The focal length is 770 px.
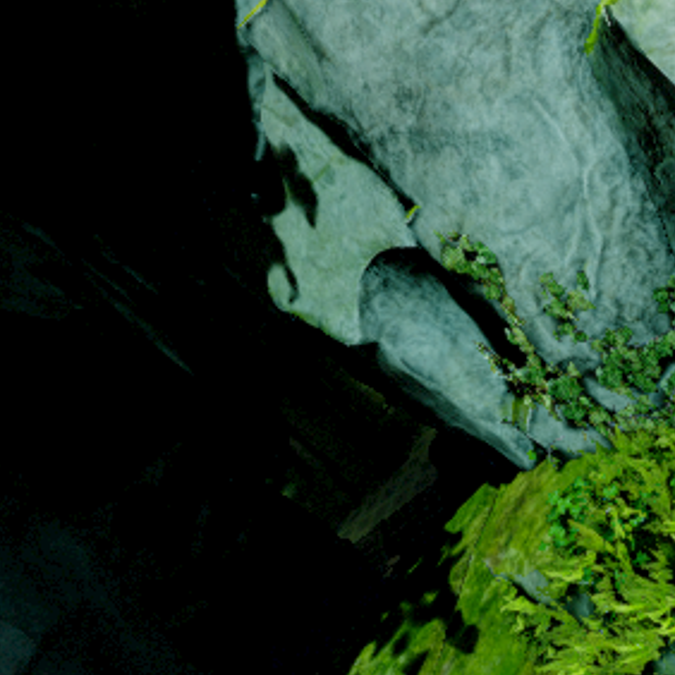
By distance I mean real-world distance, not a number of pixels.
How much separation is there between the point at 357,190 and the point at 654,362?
2582 mm

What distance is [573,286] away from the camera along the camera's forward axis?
16.7 ft

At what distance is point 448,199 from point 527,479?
110 inches

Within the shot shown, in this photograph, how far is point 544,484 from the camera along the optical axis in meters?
6.38

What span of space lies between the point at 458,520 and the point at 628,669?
5.97 metres

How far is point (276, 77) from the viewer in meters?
6.19

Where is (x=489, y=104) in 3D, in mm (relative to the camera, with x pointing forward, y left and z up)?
(4603, -962, 1478)

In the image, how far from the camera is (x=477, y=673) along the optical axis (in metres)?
6.99

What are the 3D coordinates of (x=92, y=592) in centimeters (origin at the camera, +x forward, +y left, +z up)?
(2319, 601, -639)

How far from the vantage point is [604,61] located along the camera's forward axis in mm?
4148

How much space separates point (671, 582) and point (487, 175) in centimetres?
277

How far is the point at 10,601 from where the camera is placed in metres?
22.2

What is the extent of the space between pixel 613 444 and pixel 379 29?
3.44m

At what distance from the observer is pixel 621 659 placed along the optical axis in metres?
4.46

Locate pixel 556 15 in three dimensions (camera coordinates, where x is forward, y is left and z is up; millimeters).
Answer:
(4177, -1293, 1913)

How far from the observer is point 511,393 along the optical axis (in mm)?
6677

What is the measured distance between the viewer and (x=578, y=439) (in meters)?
6.11
